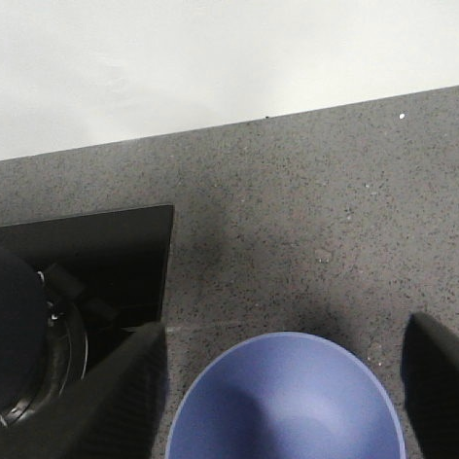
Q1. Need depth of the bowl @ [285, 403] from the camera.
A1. 365 mm

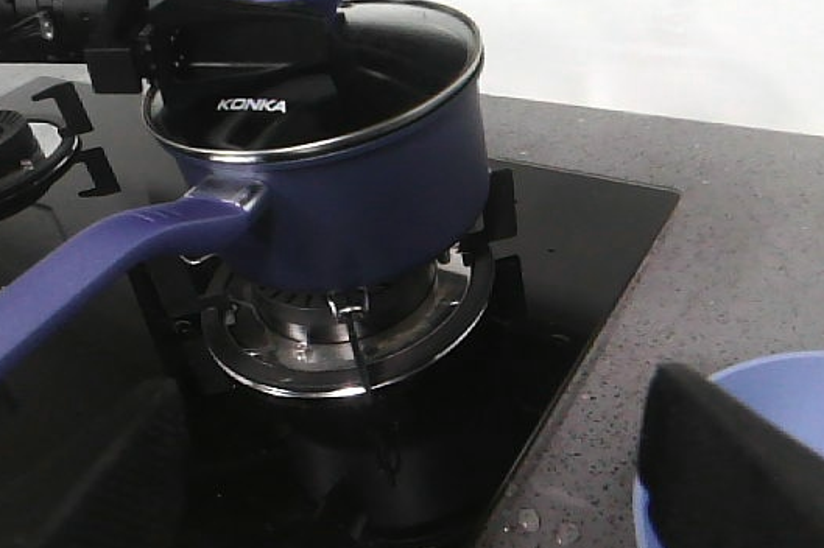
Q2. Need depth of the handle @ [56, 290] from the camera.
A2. 263 mm

